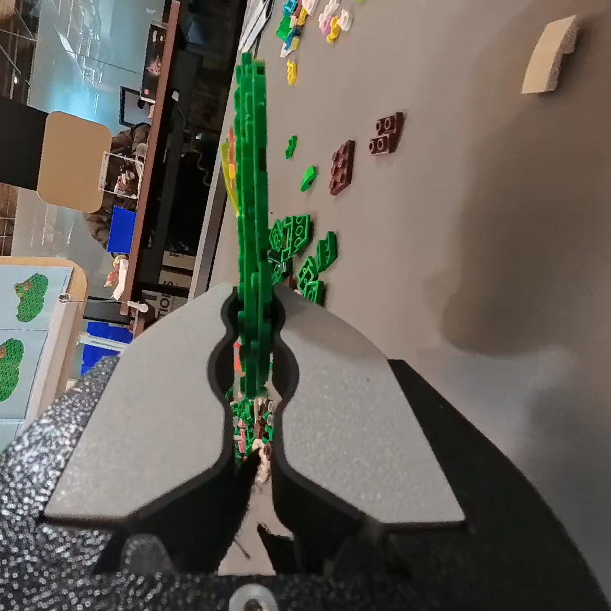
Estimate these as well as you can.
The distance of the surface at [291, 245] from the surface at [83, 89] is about 4.053 metres.
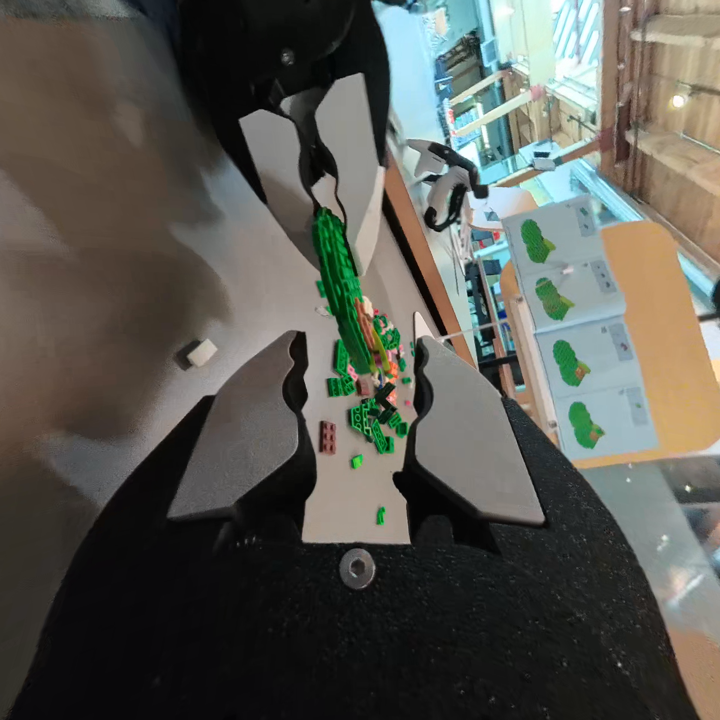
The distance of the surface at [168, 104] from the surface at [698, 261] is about 5.287 metres.
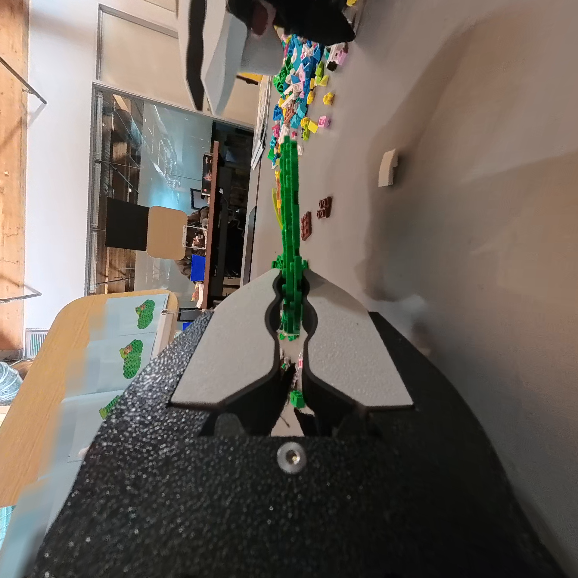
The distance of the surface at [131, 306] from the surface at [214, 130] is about 4.139 metres.
